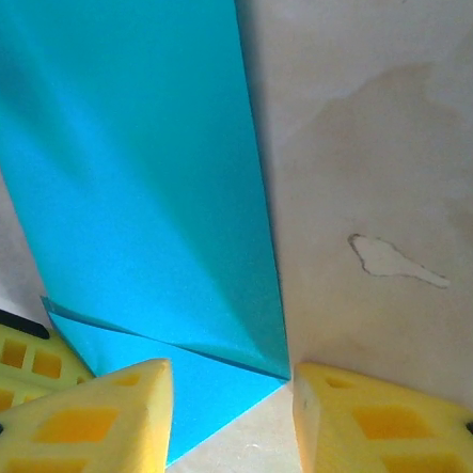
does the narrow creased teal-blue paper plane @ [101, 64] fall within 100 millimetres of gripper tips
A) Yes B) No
A

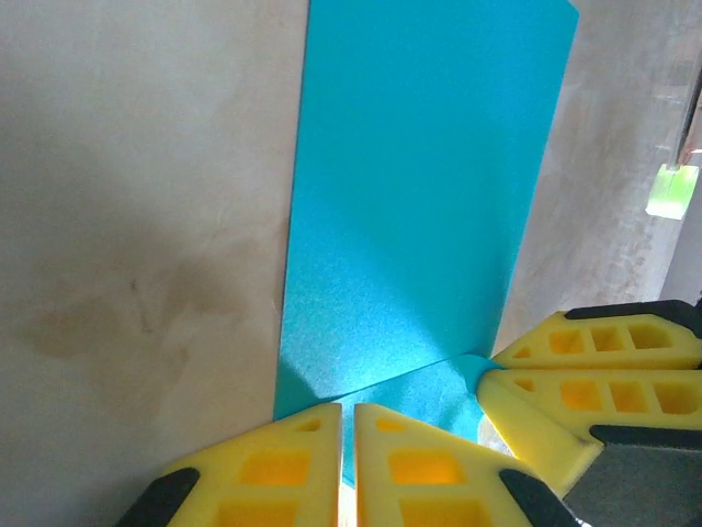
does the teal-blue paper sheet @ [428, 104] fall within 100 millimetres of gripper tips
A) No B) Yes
B

